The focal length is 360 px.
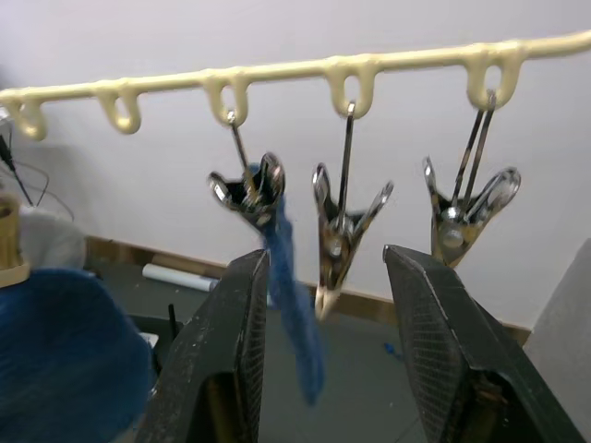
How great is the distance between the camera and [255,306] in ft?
0.255

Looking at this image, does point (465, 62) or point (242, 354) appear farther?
point (465, 62)

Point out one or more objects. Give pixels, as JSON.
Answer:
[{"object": "empty metal clip", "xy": [339, 235]}]

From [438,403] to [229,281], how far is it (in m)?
0.049

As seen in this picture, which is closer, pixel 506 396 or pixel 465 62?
pixel 506 396

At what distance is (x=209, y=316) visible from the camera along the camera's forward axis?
0.231ft

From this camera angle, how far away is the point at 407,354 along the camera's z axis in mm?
88

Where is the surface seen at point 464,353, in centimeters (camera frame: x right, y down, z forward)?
(2.9, 2.3, 6.1)

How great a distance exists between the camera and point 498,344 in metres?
0.062

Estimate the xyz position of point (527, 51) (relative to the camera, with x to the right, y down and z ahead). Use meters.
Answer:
(0.094, -0.067, 0.142)

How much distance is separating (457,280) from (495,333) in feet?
0.047

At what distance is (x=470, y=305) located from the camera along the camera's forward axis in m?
0.070

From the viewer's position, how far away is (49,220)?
0.722 ft

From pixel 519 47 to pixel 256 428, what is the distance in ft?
0.531

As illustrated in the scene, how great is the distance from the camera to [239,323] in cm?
6.8

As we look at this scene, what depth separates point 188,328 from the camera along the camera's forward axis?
0.227 feet

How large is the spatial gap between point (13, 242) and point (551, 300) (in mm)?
1019
